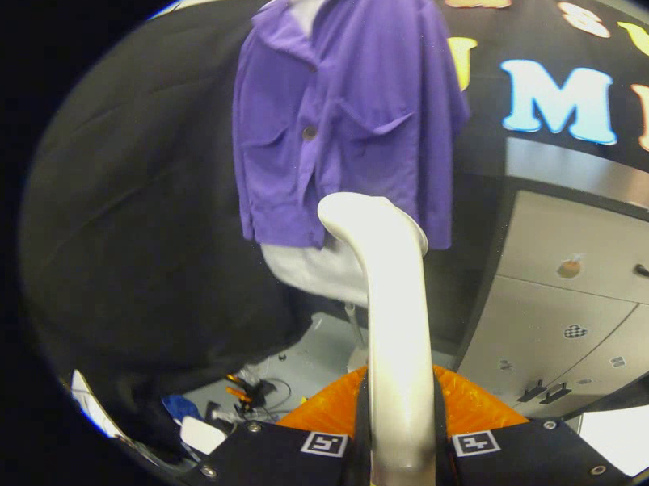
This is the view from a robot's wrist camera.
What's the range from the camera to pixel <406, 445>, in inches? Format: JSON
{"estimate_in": 2.9}
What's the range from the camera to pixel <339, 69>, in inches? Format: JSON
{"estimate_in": 10.7}
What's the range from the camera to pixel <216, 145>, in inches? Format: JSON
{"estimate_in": 34.7}
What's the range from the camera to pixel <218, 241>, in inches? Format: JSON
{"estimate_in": 39.4}
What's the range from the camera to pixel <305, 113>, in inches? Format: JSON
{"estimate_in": 12.5}
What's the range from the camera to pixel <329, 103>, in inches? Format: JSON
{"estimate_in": 11.6}
